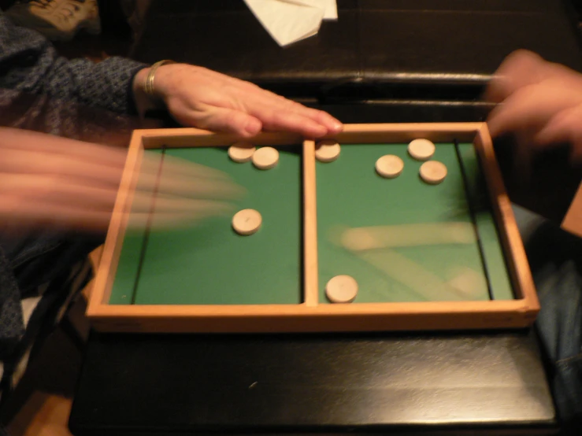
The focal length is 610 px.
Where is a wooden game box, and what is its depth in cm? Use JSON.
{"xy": [314, 242], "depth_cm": 53.4}
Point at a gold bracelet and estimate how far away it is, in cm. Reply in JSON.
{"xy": [152, 75], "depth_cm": 68.7}
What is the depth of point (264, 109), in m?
0.62
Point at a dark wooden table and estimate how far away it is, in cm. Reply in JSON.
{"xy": [318, 370], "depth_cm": 51.0}
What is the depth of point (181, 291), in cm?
53.0
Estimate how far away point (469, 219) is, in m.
0.56
